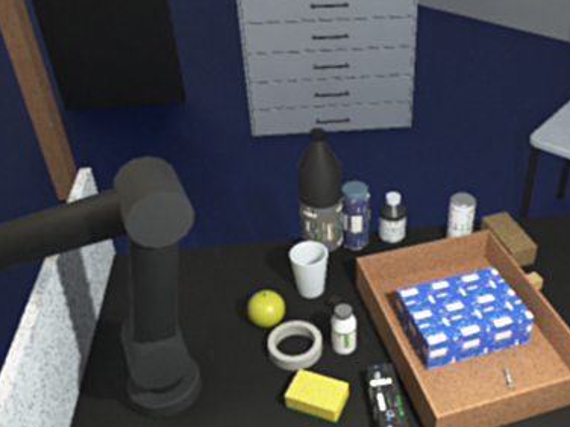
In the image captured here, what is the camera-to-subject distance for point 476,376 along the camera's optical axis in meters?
1.12

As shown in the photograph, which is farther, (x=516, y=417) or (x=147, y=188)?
(x=516, y=417)

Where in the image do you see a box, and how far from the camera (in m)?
(463, 317), 1.149 m

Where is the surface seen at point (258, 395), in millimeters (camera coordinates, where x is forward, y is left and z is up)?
(1139, 45, -320)

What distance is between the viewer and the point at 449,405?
1082mm

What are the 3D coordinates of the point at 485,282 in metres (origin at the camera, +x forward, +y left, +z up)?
(1.221, -0.391, -0.135)

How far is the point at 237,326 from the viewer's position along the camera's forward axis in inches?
50.31

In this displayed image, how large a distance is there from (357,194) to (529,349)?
462mm

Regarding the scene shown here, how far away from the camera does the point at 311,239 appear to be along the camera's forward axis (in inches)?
53.70

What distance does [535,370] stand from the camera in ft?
3.68

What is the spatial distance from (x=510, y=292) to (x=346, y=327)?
32.4 centimetres

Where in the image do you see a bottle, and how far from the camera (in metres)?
(391, 221), 1.392 metres

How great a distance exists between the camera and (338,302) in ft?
4.19

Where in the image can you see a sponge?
[317, 395]

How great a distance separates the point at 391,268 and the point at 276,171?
5.292ft

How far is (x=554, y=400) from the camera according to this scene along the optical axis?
40.98 inches

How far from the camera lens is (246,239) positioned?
8.261 ft

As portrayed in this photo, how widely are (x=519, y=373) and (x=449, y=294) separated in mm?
190
